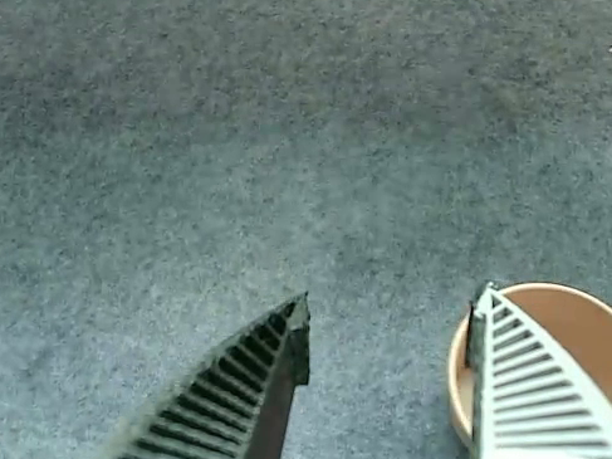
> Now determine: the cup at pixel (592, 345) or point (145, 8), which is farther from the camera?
Point (145, 8).
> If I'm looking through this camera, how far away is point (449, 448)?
281 millimetres.
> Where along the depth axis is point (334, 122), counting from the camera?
340 millimetres.
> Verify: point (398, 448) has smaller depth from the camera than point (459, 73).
Yes.
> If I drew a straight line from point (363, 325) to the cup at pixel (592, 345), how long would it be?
116 millimetres.
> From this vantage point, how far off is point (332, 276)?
314 millimetres.
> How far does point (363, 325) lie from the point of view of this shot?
304 millimetres.
